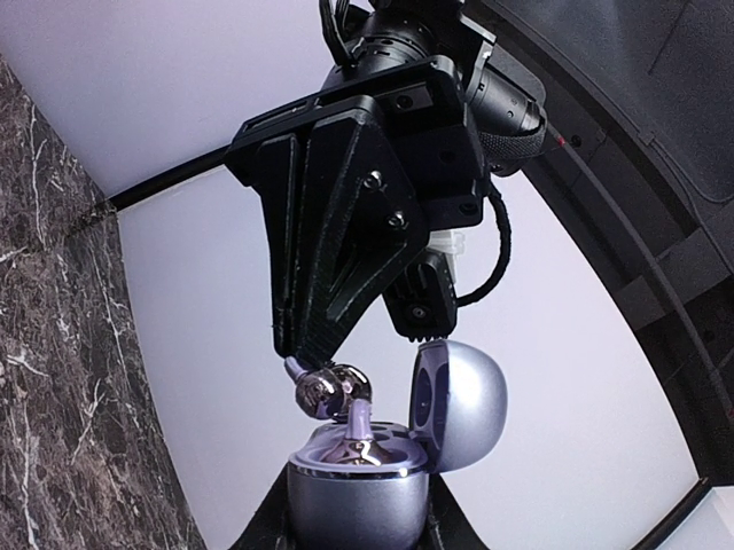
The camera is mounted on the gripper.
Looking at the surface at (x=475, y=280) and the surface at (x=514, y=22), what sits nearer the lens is the surface at (x=475, y=280).
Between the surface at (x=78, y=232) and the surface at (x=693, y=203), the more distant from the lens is the surface at (x=693, y=203).
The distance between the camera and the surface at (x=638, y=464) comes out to 0.593 m.
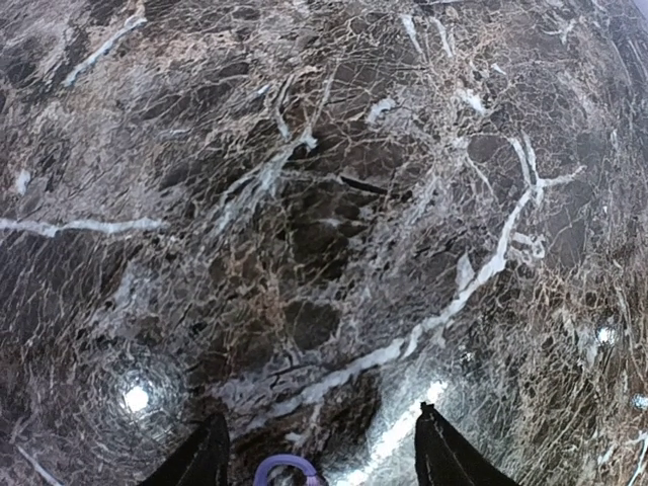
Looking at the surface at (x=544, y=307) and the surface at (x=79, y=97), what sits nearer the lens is the surface at (x=79, y=97).
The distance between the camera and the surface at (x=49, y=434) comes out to 0.085 m.
